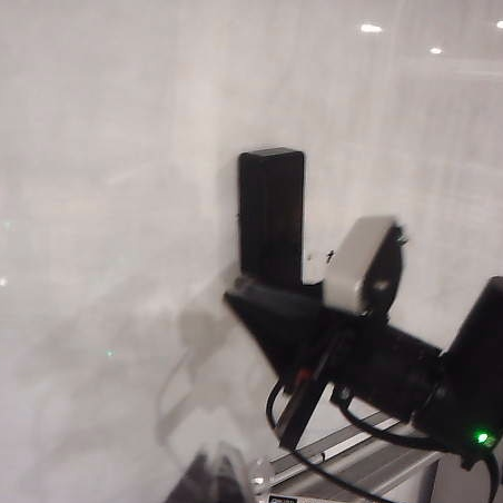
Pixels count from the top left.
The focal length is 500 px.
How far does the hand need to go straight ahead to be even with the whiteboard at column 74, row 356 in cm? Just the number.
21.9
How far do I need to slide sideways to line up with the whiteboard in cm?
left 12.4
